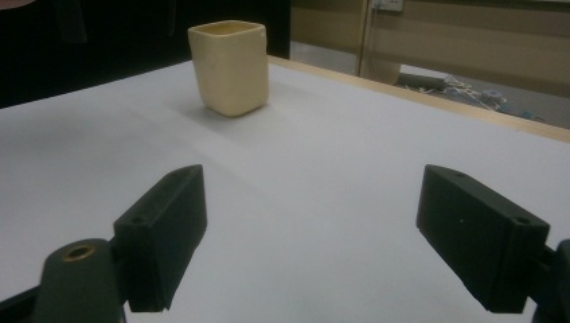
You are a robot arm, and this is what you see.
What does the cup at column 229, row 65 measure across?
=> Approximately 4.0 in.
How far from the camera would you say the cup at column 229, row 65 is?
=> About 14.4 in from the camera.
